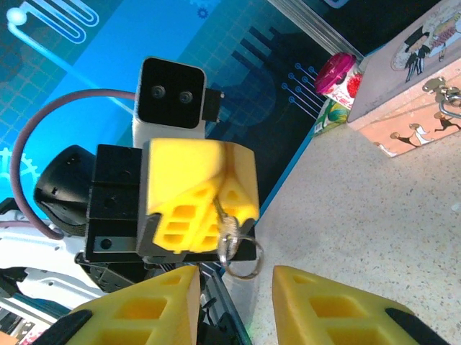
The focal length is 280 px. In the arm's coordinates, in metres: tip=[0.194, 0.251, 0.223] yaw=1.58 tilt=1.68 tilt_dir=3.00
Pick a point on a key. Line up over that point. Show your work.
Key: at (224, 225)
Going straight down, the gripper lands: below the picture
Gap right in the picture ≈ 0.009 m
Gap up in the picture ≈ 0.011 m
Picture right, in the arm's axes = (cos(yaw), sin(yaw)) = (cos(1.58), sin(1.58)) = (-0.009, 1.000)
Picture up, in the arm's axes = (-sin(yaw), cos(yaw)) = (-1.000, -0.009)
Move = gap right × picture right + gap up × picture up = 0.009 × (-0.009, 1.000) + 0.011 × (-1.000, -0.009) = (-0.011, 0.009) m
Target = tip + move = (0.194, 0.251) + (-0.011, 0.009) = (0.183, 0.260) m
Length of the move = √((-0.011)² + 0.009²) = 0.014 m
Lined up before the move (within 0.02 m)? 0.014 < 0.02, so yes
